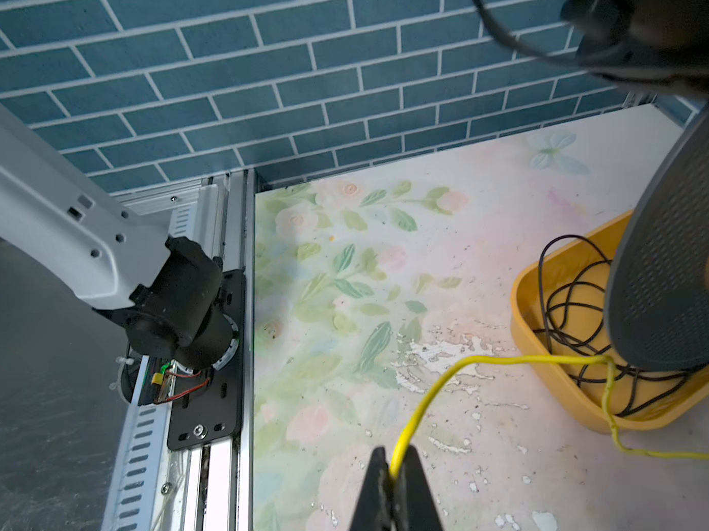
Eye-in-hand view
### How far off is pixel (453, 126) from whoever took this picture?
61.0 cm

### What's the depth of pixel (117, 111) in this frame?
52.2 cm

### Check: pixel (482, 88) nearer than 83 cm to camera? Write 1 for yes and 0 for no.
1

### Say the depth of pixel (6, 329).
49.3 cm

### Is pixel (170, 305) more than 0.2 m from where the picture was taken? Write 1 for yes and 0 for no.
1

